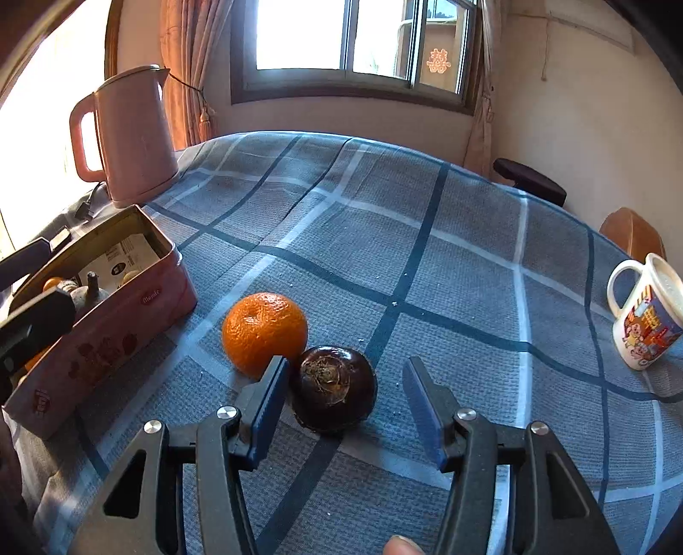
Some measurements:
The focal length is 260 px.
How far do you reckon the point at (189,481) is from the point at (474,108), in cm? 240.9
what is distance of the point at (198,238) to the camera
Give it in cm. 22.9
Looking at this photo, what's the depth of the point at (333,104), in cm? 105.2
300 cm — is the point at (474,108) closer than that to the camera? Yes
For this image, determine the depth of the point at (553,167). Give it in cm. 143.5
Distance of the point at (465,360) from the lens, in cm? 15.1
